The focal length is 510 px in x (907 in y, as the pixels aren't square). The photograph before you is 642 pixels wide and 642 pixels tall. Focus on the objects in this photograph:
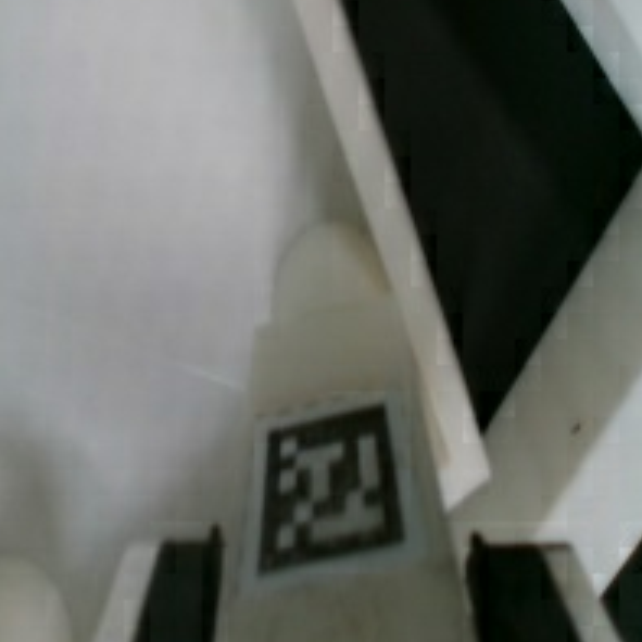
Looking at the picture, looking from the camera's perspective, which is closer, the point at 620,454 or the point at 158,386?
the point at 620,454

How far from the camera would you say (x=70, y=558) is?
156mm

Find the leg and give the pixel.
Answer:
(334,438)

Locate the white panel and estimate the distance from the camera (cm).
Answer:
[105, 242], 13.1 cm

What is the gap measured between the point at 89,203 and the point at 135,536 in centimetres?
5.9

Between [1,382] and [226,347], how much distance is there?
2.46 inches

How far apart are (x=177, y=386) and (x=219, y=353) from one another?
0.044ft

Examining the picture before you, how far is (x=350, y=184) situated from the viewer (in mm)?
128

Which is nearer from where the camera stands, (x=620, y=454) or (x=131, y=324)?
(x=620, y=454)

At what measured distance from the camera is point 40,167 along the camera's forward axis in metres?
0.126

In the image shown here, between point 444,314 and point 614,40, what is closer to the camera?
point 614,40

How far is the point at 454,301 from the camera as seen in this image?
13.6 cm

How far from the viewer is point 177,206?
0.129m

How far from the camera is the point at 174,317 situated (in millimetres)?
137

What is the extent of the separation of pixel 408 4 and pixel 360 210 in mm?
30

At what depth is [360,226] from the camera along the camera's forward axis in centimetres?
13.0

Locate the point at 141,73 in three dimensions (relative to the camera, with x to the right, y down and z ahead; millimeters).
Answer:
(-43, -33, 121)

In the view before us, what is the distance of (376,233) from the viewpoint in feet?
0.418

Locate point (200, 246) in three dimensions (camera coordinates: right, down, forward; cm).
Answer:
(-3.1, -1.1, 13.2)
